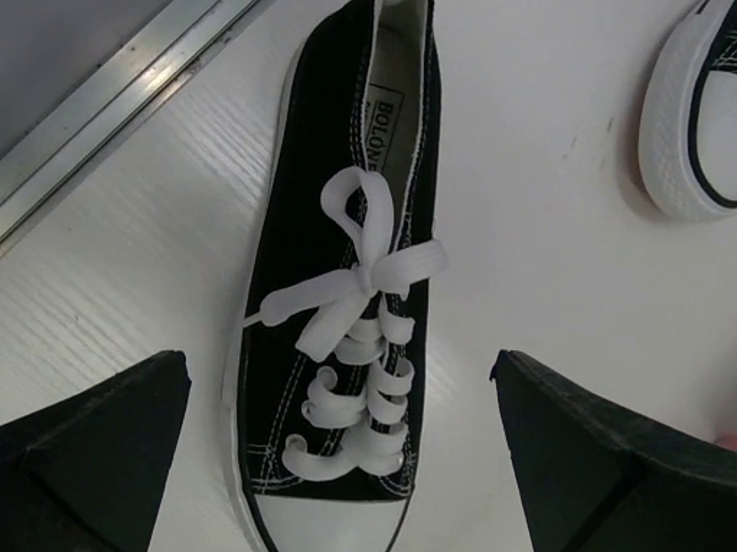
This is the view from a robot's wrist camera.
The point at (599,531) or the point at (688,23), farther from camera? point at (688,23)
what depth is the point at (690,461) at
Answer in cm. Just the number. 7.4
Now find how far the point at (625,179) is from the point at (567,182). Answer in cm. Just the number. 3.4
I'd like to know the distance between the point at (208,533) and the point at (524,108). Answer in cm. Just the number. 25.5
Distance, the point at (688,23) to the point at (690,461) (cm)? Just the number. 27.3
